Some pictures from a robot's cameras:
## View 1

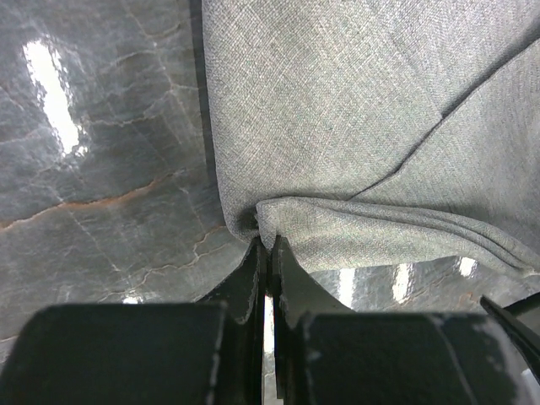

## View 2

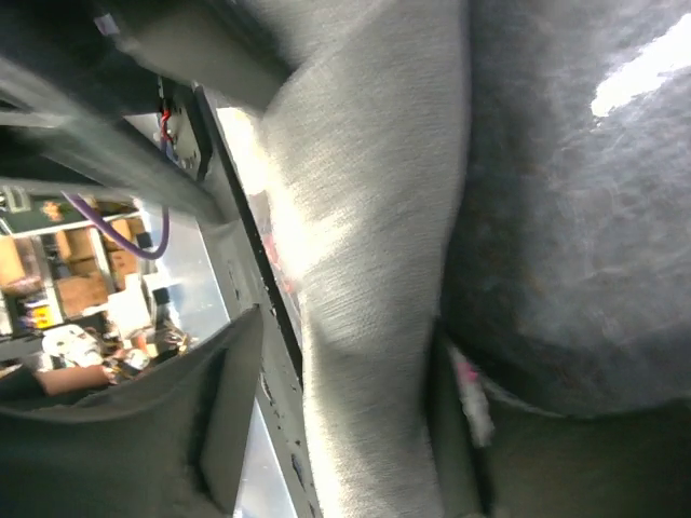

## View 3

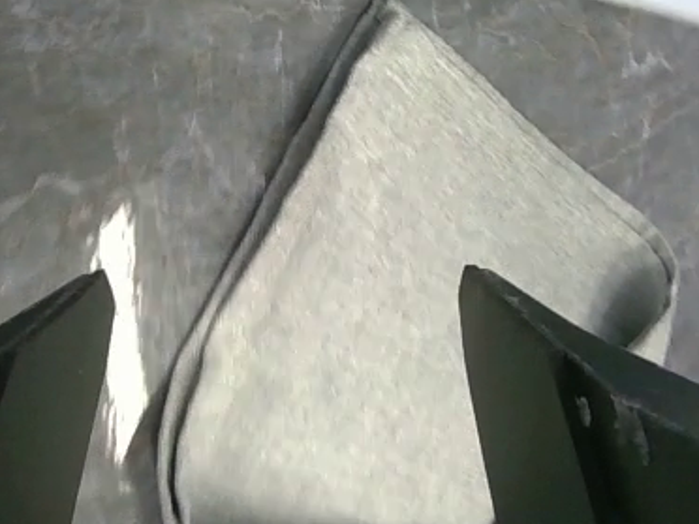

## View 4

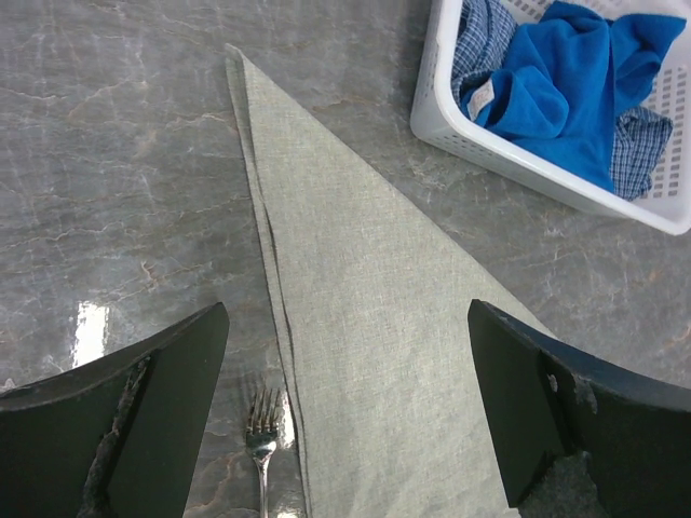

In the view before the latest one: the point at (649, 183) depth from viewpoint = 34.4 centimetres
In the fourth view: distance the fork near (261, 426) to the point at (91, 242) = 19.2 centimetres
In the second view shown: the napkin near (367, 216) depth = 9.6 centimetres
